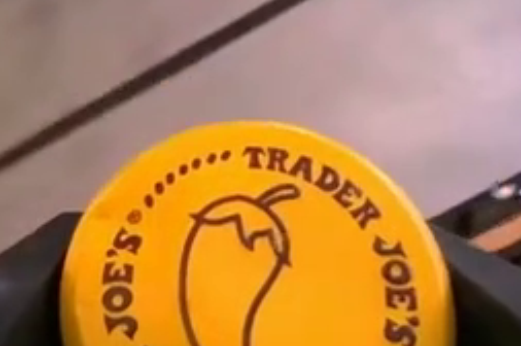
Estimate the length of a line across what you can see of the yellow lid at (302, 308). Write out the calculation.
Physical size ≈ 4.6 cm
Edge pixels: (62, 308), (449, 308)
Size in the image = 449 - 62 = 387 px
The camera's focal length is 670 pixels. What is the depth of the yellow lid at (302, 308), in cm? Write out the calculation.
Distance = focal length * physical size / size in the image = 670 * 4.6 / 387 = 8.0 cm
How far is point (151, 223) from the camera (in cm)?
8.5
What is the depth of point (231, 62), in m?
1.692
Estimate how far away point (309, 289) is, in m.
0.080
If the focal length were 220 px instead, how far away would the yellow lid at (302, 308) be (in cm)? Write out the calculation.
Distance = focal length * physical size / size in the image = 220 * 4.6 / 387 = 2.6 cm
